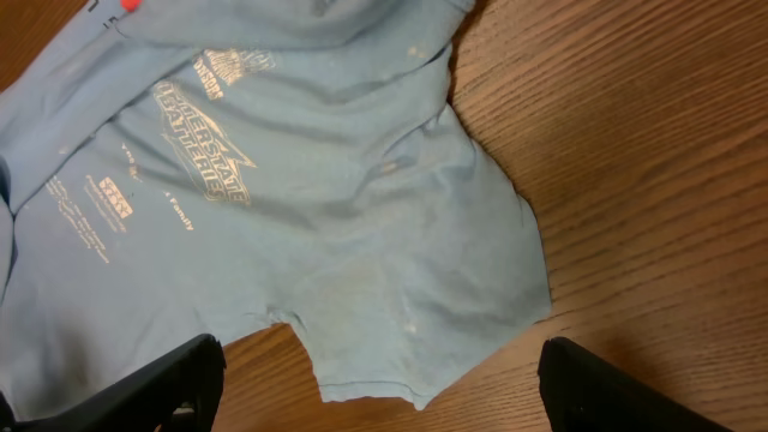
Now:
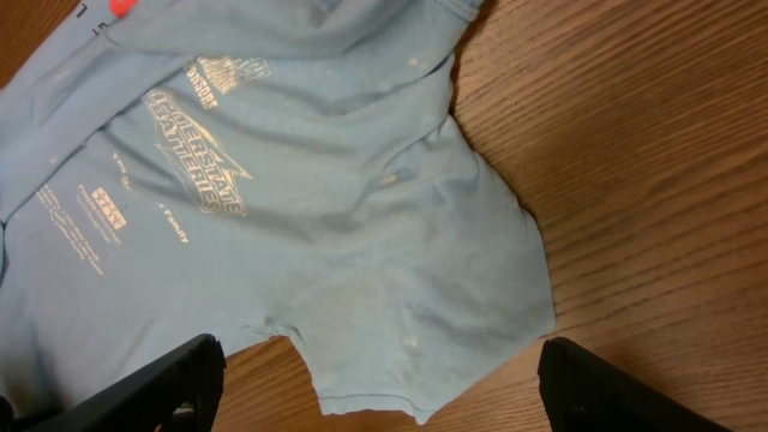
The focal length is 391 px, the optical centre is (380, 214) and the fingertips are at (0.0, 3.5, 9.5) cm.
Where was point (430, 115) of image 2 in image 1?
[428, 104]
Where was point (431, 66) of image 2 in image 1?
[429, 55]
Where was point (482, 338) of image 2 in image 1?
[479, 323]
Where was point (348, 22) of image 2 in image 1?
[350, 11]
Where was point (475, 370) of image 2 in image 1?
[473, 355]
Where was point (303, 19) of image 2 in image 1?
[305, 9]
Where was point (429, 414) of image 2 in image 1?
[427, 400]
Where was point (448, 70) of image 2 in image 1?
[446, 59]
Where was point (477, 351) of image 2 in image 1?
[474, 336]
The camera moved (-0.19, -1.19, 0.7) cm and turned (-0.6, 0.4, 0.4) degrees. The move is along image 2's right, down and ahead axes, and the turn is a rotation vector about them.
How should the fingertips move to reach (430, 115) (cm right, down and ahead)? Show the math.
Match in image 1: (428, 104)
Lens distortion: small
Corrected for the turn = (428, 104) rotated by (0.6, -0.4, -0.4) degrees = (425, 99)
Disparity in y = 99 - 115 = -16 px
Pixels from centre = 99 - 214 = -115 px
Depth = (focal length × move down - pixels from centre × move ahead) / disparity = (391 × (-1.19) - (-115) × 0.7) / (-16) = (-465.29 - (-80.5)) / (-16) = -384.79 / (-16) = 24.0 cm
Right of the camera = (x - centre x) × depth / focal length = (430 - 380) × 24.0 / 391 = 3.1 cm
Down from the camera = (y - centre y) × depth / focal length = (115 - 214) × 24.0 / 391 = -6.1 cm
Offset = (right, down, depth) - fingertips = (3.1, -6.1, 24.0) - (0.0, 3.5, 9.5) = (3.1, -9.6, 14.5) cm
Between the fingers? no
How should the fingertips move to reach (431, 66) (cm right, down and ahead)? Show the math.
Match in image 1: (429, 55)
Lens distortion: small
Corrected for the turn = (429, 55) rotated by (0.6, -0.4, -0.4) degrees = (425, 50)
Disparity in y = 50 - 66 = -16 px
Pixels from centre = 50 - 214 = -164 px
Depth = (focal length × move down - pixels from centre × move ahead) / disparity = (391 × (-1.19) - (-164) × 0.7) / (-16) = (-465.29 - (-114.8)) / (-16) = -350.49 / (-16) = 21.9 cm
Right of the camera = (x - centre x) × depth / focal length = (431 - 380) × 21.9 / 391 = 2.9 cm
Down from the camera = (y - centre y) × depth / focal length = (66 - 214) × 21.9 / 391 = -8.3 cm
Offset = (right, down, depth) - fingertips = (2.9, -8.3, 21.9) - (0.0, 3.5, 9.5) = (2.9, -11.8, 12.4) cm
Between the fingers? no
